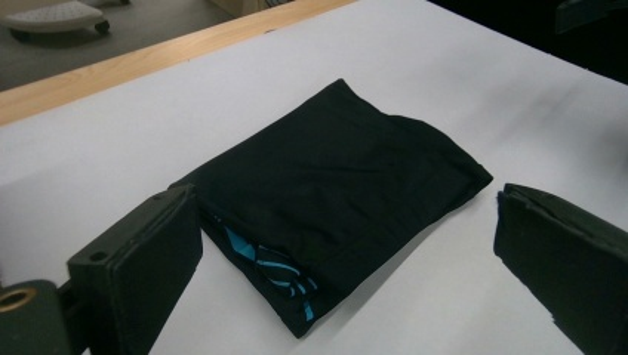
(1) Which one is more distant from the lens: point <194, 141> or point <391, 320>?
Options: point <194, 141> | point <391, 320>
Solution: point <194, 141>
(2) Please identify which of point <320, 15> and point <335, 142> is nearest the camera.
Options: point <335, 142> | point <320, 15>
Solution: point <335, 142>
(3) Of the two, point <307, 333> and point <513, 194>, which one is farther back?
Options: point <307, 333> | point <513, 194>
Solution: point <307, 333>
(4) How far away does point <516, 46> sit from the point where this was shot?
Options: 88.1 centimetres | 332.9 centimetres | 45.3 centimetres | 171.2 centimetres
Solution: 45.3 centimetres
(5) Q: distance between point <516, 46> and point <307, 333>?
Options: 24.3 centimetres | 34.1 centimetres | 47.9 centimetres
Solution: 47.9 centimetres
